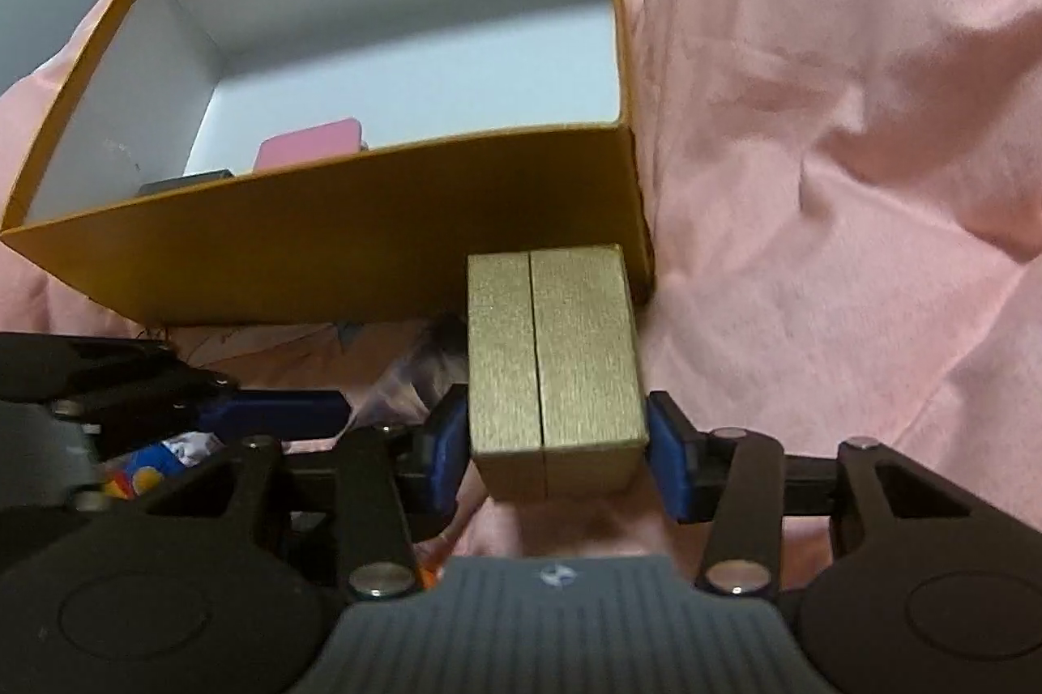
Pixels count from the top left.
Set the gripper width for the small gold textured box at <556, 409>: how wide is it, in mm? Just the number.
37
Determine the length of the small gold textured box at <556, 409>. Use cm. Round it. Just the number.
6
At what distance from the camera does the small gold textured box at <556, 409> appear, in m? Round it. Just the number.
0.13
